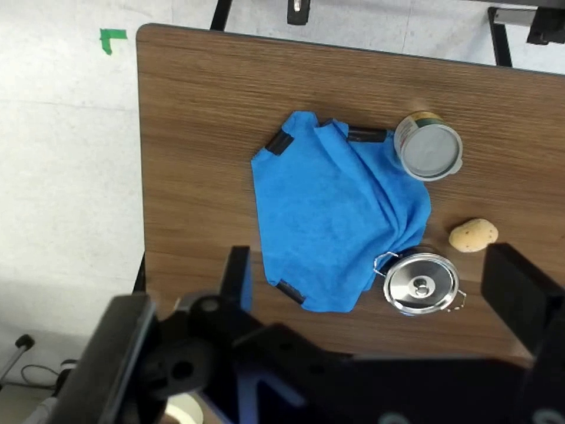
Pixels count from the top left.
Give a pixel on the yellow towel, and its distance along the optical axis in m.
I can't tell, because I don't see any yellow towel.

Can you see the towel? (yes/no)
Yes.

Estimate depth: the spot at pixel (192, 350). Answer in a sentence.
I'd estimate 0.111 m.

